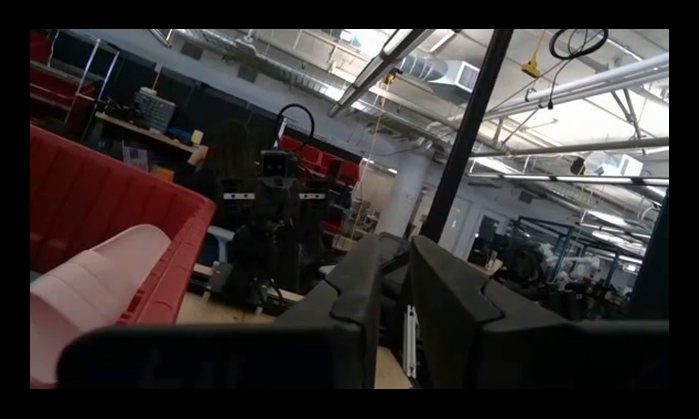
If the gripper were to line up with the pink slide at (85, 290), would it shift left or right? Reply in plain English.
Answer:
That's left.
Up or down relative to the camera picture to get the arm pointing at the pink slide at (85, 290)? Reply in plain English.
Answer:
Shift down, then it points at the pink slide at (85, 290).
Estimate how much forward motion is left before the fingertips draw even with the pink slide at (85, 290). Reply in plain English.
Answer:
Roughly 228 mm.
